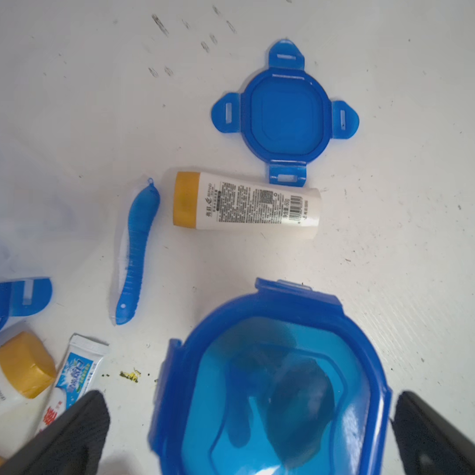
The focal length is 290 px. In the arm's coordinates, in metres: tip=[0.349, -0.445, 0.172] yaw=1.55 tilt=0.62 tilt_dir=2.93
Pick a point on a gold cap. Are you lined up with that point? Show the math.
Gold cap: at (28, 366)
Going straight down, the gripper lands at: (212, 325)
Gap right in the picture ≈ -0.129 m
Gap up in the picture ≈ -0.020 m
Picture right, in the arm's axes = (cos(yaw), sin(yaw)) = (cos(1.55), sin(1.55)) = (0.021, 1.000)
Picture up, in the arm's axes = (-sin(yaw), cos(yaw)) = (-1.000, 0.021)
Move = gap right · picture right + gap up · picture up = -0.129 · (0.021, 1.000) + (-0.020) · (-1.000, 0.021) = (0.017, -0.129) m
New position = tip + move = (0.349, -0.445) + (0.017, -0.129) = (0.366, -0.574) m
Length of the move = √(0.017² + (-0.129)²) = 0.130 m
Lined up (within 0.02 m)? 0.130 ≥ 0.02, so no
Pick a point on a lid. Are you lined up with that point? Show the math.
Lid: at (288, 119)
Going straight down, the gripper lands at: (212, 325)
Gap right in the picture ≈ 0.065 m
Gap up in the picture ≈ 0.164 m
Picture right, in the arm's axes = (cos(yaw), sin(yaw)) = (cos(1.55), sin(1.55)) = (0.021, 1.000)
Picture up, in the arm's axes = (-sin(yaw), cos(yaw)) = (-1.000, 0.021)
Move = gap right · picture right + gap up · picture up = 0.065 · (0.021, 1.000) + 0.164 · (-1.000, 0.021) = (-0.163, 0.068) m
New position = tip + move = (0.349, -0.445) + (-0.163, 0.068) = (0.186, -0.377) m
Length of the move = √((-0.163)² + 0.068²) = 0.177 m
Lined up (within 0.02 m)? 0.177 ≥ 0.02, so no
